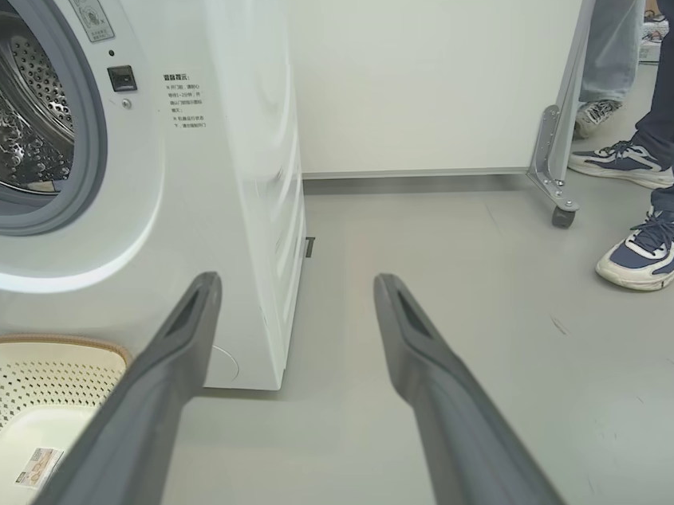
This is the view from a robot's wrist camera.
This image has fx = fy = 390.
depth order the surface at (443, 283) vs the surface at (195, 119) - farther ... The surface at (443, 283)
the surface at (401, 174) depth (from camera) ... 107 centimetres
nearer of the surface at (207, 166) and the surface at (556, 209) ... The surface at (207, 166)
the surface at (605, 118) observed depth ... 144 centimetres
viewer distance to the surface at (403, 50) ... 89 centimetres
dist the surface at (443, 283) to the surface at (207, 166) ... 59 centimetres
